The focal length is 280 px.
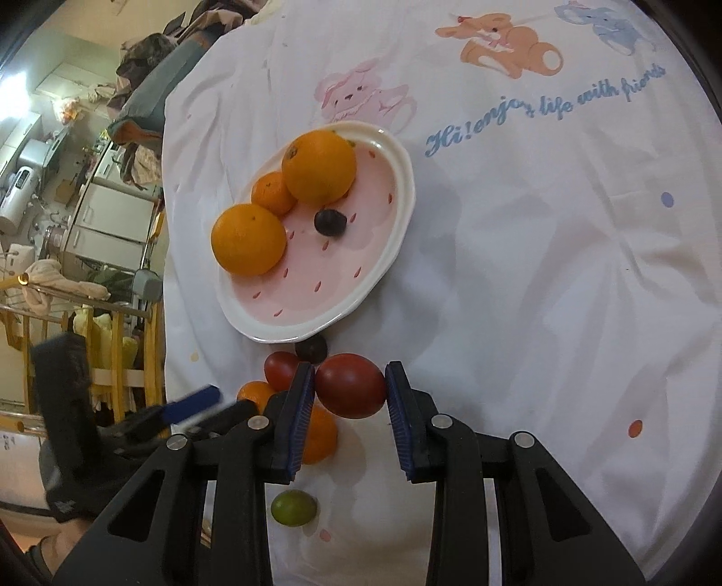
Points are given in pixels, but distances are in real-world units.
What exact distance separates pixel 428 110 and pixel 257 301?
212 mm

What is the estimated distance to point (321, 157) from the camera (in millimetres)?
181

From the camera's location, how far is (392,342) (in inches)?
6.58

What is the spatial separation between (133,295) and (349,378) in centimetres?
236.3

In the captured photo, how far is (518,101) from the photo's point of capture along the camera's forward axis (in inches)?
5.13

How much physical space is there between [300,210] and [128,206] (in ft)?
8.744

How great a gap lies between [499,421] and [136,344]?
2040mm

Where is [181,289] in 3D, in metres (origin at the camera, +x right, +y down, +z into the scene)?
(-0.193, -0.013, 0.277)

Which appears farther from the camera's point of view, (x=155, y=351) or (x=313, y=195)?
(x=155, y=351)

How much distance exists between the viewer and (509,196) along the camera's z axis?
0.132 metres

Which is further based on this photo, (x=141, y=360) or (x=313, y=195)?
(x=141, y=360)

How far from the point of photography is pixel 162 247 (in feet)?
5.827

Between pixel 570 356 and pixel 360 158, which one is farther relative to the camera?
pixel 360 158

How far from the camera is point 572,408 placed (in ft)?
0.312

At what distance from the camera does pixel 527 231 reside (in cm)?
12.2

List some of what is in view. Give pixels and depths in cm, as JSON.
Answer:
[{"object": "green fruit", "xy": [293, 508], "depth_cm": 15.3}, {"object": "white printed cloth", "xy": [542, 271], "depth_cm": 11.6}, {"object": "dark grape", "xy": [330, 222], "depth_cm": 19.7}, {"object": "wooden rail", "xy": [113, 343], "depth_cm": 113.8}, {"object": "pink plate", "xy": [388, 253], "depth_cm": 15.8}, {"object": "red tomato", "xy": [280, 368], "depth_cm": 19.0}]

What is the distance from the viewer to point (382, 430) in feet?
0.512

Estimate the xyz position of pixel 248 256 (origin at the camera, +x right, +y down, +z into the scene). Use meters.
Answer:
(-0.080, -0.034, 0.206)
